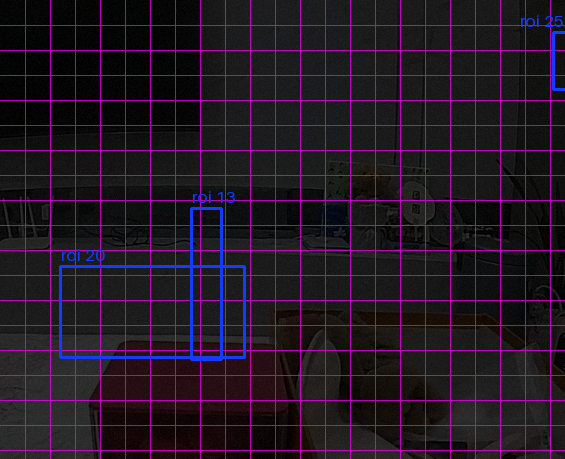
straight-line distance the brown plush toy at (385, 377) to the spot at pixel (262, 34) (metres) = 1.77
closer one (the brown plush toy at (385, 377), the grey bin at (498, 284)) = brown plush toy
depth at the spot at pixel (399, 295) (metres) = 1.94
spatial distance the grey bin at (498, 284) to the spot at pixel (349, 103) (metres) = 0.80
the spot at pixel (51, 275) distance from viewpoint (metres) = 1.83
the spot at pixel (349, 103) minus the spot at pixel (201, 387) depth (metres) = 1.74
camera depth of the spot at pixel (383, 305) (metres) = 1.94
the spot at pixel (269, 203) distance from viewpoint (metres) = 2.15
